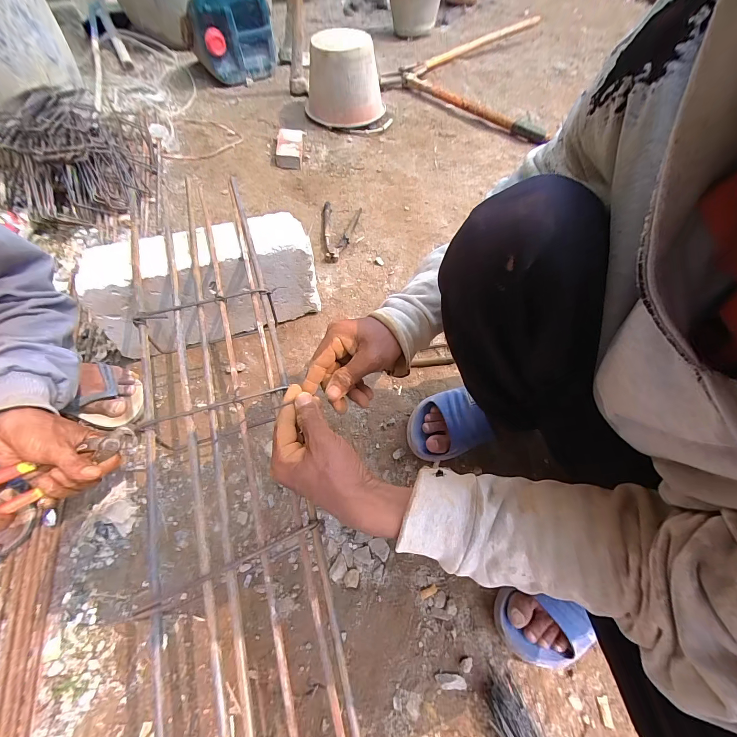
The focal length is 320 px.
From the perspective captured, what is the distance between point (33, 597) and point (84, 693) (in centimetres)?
15.1

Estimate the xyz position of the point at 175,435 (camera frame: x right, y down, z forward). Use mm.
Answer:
(-347, 120, 572)

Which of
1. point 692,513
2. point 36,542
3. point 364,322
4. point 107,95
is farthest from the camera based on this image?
point 107,95

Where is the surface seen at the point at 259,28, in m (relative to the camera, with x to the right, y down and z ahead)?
(-0.362, -1.136, 1.061)

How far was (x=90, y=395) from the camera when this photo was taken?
0.56m

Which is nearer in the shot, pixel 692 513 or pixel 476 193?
pixel 692 513

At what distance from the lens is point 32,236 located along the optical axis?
32.50 inches

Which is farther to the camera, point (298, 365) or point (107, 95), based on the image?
point (107, 95)

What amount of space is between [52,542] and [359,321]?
596 millimetres

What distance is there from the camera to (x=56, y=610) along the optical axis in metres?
0.45

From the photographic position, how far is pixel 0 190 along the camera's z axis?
0.85 metres

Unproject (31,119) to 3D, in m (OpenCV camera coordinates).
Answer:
(-0.800, -0.591, 0.754)

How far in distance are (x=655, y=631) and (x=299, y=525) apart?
0.990 feet

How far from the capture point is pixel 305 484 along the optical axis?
27.6cm

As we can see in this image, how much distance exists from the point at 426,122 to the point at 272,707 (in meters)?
1.63

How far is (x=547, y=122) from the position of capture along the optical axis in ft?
4.12

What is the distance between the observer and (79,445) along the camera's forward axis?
0.37 metres

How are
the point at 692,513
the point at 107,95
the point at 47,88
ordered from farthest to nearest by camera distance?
the point at 107,95
the point at 47,88
the point at 692,513

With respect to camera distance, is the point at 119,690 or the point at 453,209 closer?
the point at 119,690

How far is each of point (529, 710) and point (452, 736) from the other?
0.345 feet

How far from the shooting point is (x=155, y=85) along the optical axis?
1.14 m

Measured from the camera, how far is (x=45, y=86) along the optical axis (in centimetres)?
82.0

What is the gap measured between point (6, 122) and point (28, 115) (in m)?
0.05
